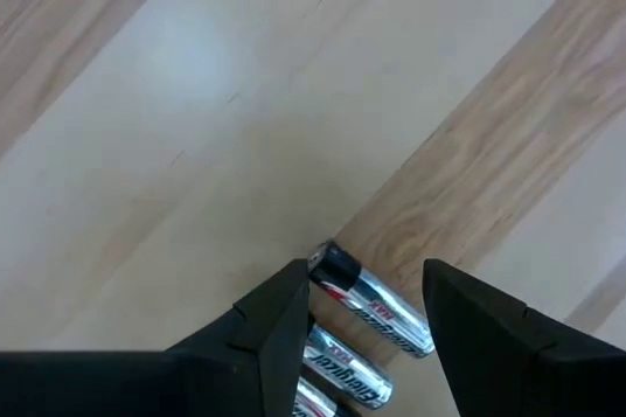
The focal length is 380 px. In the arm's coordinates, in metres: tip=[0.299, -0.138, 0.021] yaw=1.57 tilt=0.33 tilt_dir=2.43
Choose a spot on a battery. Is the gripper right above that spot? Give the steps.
Battery: at (340, 275)
Going straight down, the gripper lands at: (355, 272)
Gap right in the picture ≈ -0.005 m
Gap up in the picture ≈ 0.000 m
Picture right, in the arm's axes = (cos(yaw), sin(yaw)) = (cos(1.57), sin(1.57)) = (0.001, 1.000)
Picture up, in the arm's axes = (-sin(yaw), cos(yaw)) = (-1.000, 0.001)
Move = gap right × picture right + gap up × picture up = -0.005 × (0.001, 1.000) + 0.000 × (-1.000, 0.001) = (0.000, -0.005) m
Target = tip + move = (0.299, -0.138) + (0.000, -0.005) = (0.299, -0.143) m
Length of the move = √(0.000² + (-0.005)²) = 0.005 m
Lined up (within 0.02 m)? 0.005 < 0.02, so yes
